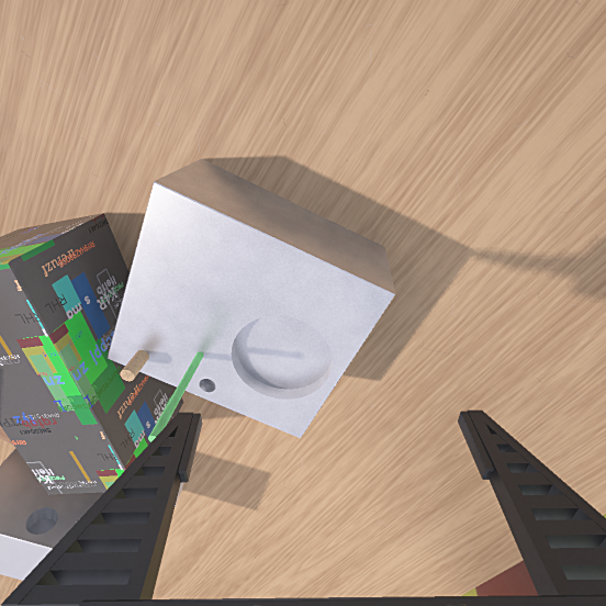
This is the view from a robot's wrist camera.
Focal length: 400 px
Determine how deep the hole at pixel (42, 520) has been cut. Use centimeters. 1.4 cm
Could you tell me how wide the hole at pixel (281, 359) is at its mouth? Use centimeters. 5.4 cm
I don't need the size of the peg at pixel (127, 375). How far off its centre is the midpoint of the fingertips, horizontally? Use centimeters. 11.3 cm
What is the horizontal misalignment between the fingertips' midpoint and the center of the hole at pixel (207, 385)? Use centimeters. 9.3 cm
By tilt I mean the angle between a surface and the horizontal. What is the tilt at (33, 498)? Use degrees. 90 deg
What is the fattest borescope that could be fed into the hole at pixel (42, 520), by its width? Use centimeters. 1.9 cm
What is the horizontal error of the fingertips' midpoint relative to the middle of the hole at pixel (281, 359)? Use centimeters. 4.9 cm
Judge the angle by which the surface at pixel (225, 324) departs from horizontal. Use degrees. 0 deg
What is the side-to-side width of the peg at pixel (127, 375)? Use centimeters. 0.7 cm
